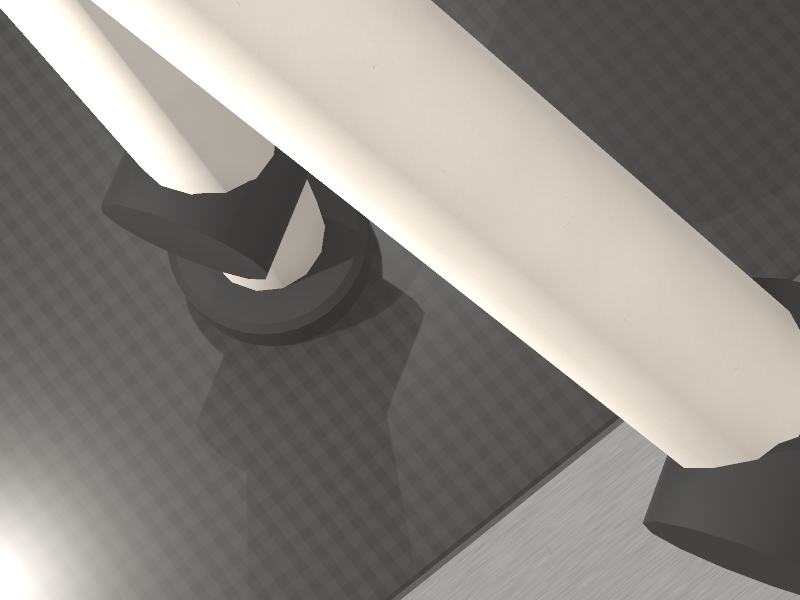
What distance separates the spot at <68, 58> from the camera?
58.5 centimeters.

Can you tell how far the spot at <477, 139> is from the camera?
47.6 centimeters.

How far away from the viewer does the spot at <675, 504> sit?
54.1 centimeters.

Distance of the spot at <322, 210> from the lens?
87.1 centimeters.

